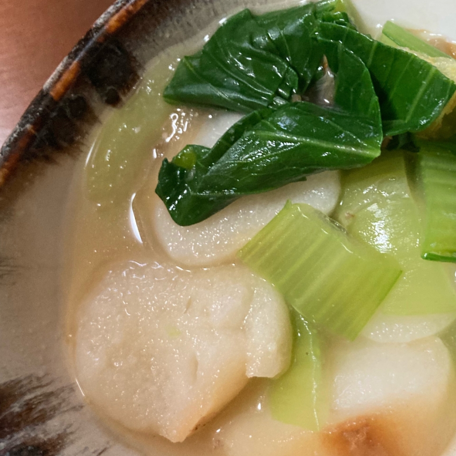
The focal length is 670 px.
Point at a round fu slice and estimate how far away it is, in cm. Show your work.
Location: (175, 343)
Opposite edges: (75, 364), (287, 317)
Span in the image = √((287 − 75)² + (364 − 317)²) = 217 px
Actual span ≈ 4.3 cm
Depth = focal length × actual span / span in the image = 670 × 4.3 / 217 = 13.3 cm
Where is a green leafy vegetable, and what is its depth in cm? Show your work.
Location: (276, 147)
Opposite edges: (165, 200), (377, 100)
Span in the image = √((377 − 165)² + (200 − 100)²) = 234 px
Actual span ≈ 4.6 cm
Depth = focal length × actual span / span in the image = 670 × 4.6 / 234 = 13.2 cm
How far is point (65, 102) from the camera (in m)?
0.127
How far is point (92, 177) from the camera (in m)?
0.138
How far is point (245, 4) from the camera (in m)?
0.139
